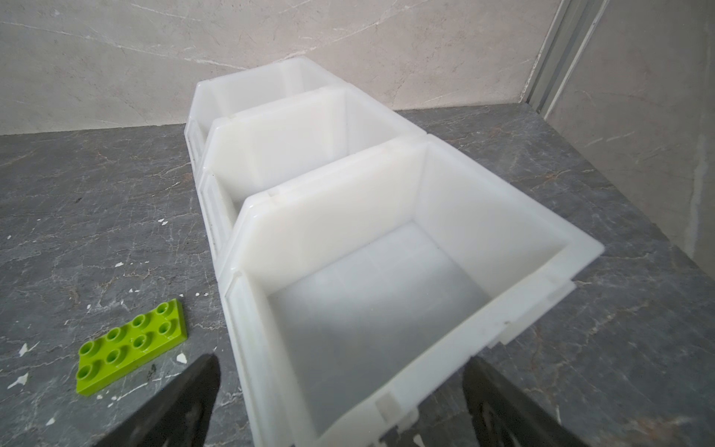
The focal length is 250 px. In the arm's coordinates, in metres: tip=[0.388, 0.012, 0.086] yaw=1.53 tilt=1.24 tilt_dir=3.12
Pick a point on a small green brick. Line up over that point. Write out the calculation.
Small green brick: pixel (110, 356)
Spot straight below the gripper: (348, 410)
Gap right in the image ~ -0.161 m
Gap up in the image ~ 0.030 m
Image right, in the arm's axes = (cos(yaw), sin(yaw)) = (cos(1.53), sin(1.53)) = (0.041, 0.999)
Image up, in the arm's axes = (-sin(yaw), cos(yaw)) = (-0.999, 0.041)
Move = gap right * image right + gap up * image up = -0.161 * (0.041, 0.999) + 0.030 * (-0.999, 0.041) = (-0.037, -0.160) m
New position = tip + move = (0.388, 0.012) + (-0.037, -0.160) = (0.351, -0.148) m
Distance to move = sqrt((-0.037)**2 + (-0.160)**2) = 0.164 m
Lined up before moving (within 0.02 m)? 0.164 >= 0.02, so no
